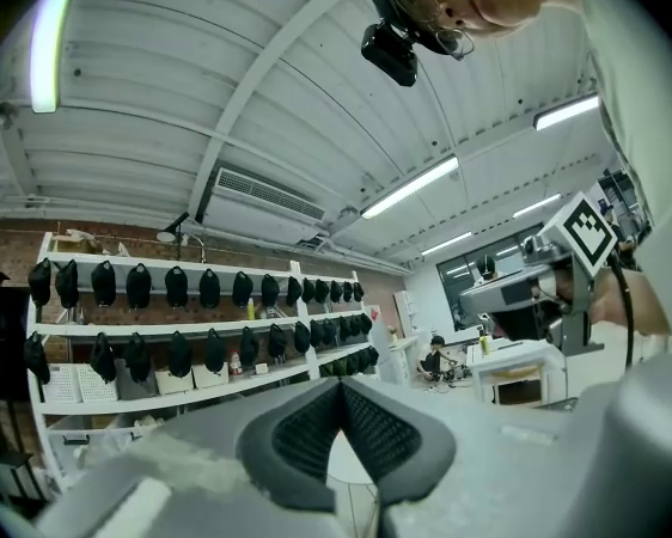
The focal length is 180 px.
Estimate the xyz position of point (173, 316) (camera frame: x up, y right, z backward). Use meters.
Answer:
(-0.390, -1.462, -1.260)

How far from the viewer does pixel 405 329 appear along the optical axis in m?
4.244

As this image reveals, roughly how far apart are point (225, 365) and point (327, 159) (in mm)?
2020

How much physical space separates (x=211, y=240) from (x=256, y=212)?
0.653m

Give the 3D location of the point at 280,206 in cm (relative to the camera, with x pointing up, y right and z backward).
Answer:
(65.2, -56.6, -178.1)

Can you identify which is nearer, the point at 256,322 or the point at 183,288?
the point at 183,288

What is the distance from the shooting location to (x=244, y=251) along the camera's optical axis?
207.3 centimetres

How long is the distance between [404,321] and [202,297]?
434.9 cm

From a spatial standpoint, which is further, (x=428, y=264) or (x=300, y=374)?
(x=428, y=264)

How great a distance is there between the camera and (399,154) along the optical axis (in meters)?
1.778

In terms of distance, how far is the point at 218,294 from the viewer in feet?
3.568

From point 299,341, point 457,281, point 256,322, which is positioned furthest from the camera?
point 457,281

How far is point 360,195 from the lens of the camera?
2.343 meters

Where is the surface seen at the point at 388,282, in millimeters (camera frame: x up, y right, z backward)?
(-351, 1370, -4635)

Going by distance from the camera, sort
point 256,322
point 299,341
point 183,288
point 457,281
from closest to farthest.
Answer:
point 183,288, point 256,322, point 299,341, point 457,281

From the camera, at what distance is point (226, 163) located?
1.428 metres

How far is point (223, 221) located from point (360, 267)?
282.7 cm

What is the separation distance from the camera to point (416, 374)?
2.958 metres

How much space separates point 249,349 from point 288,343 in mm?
948

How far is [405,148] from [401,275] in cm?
422.2

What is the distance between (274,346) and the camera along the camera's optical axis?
121.3cm

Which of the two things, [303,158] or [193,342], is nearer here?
[193,342]

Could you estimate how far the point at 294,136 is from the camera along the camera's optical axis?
140.0 cm
